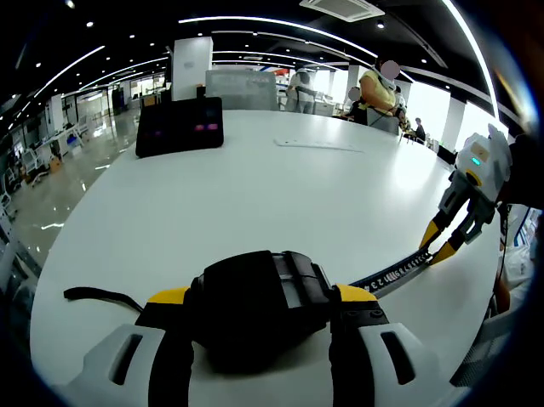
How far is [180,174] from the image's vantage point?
1.001 feet

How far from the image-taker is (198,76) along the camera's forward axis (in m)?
3.692

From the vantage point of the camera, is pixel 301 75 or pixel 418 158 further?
pixel 301 75

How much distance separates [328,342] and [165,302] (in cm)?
13.1

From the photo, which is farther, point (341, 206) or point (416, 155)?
point (416, 155)

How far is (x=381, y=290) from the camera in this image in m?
0.146

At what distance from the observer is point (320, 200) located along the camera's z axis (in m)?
0.285

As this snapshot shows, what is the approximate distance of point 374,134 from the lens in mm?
924

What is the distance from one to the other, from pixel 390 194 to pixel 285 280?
370 mm

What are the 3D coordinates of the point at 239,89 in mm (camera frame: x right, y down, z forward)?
(-196, -710, 944)

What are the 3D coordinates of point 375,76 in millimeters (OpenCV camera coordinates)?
(878, -1067, 1040)

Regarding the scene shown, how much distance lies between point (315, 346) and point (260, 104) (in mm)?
1189

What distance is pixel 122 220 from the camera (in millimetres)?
194

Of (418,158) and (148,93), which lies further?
(148,93)

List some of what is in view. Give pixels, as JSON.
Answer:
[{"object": "case", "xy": [255, 330]}]

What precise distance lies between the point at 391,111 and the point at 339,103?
15.689 feet

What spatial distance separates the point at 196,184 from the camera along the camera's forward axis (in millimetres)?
283

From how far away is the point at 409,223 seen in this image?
262mm
